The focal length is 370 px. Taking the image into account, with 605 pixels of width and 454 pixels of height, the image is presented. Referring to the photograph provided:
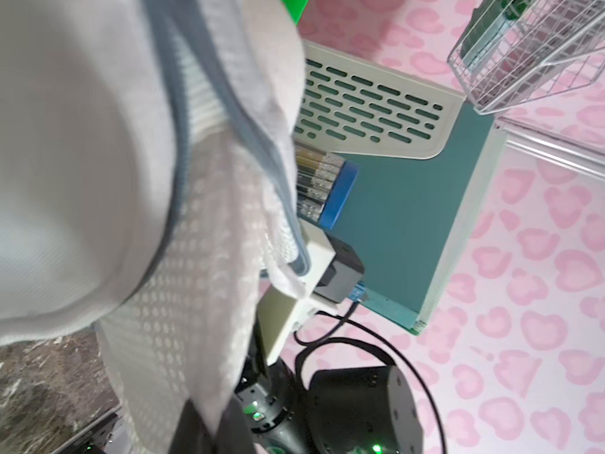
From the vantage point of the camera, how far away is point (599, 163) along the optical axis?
81.1cm

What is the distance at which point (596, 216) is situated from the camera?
83.1cm

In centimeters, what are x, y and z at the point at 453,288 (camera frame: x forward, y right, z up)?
(83.7, 28.1, -11.1)

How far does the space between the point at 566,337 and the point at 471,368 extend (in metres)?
0.17

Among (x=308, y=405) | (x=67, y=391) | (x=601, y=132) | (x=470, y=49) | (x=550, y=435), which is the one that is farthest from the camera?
(x=550, y=435)

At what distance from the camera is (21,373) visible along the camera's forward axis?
0.32 m

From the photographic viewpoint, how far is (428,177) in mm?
457

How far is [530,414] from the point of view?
2.687 feet

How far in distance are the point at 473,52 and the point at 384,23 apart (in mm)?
297

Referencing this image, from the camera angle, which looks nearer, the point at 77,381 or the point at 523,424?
the point at 77,381

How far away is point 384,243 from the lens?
1.441 ft

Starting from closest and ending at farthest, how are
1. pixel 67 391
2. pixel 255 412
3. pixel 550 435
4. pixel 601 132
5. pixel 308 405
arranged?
1. pixel 255 412
2. pixel 308 405
3. pixel 67 391
4. pixel 601 132
5. pixel 550 435

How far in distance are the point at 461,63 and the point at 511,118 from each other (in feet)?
1.46

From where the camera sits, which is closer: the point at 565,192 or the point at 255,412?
the point at 255,412

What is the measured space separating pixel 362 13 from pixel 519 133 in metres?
0.38

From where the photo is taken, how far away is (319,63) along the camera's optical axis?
0.48 meters

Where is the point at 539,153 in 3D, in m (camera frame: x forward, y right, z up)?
(0.828, 0.429, 0.134)

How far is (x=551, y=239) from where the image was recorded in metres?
0.83

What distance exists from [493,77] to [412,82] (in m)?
0.11

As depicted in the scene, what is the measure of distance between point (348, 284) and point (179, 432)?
0.18 metres

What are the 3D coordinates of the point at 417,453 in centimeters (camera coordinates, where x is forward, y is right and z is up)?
(30.0, 7.5, -14.9)

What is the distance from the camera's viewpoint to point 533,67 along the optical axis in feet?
1.09

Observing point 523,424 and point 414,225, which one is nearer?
point 414,225
